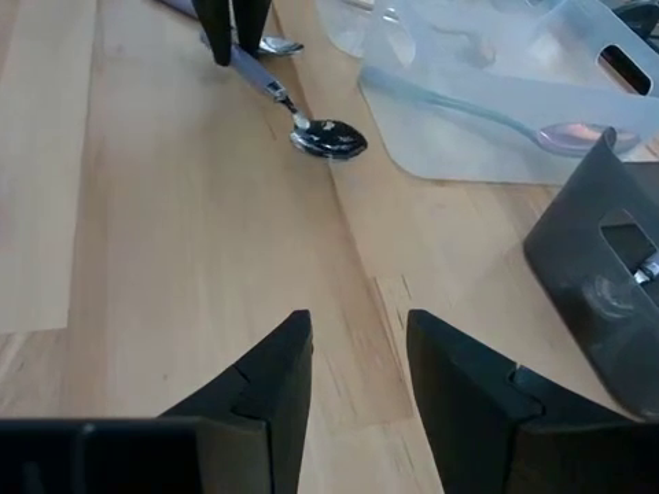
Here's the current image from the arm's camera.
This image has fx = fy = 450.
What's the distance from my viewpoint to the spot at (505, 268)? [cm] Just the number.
26.6
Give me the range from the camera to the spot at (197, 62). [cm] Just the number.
30.7
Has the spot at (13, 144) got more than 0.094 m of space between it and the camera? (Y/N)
Y
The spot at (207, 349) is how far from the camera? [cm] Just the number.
18.9
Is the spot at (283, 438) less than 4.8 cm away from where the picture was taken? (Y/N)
N
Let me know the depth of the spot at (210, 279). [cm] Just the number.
20.9
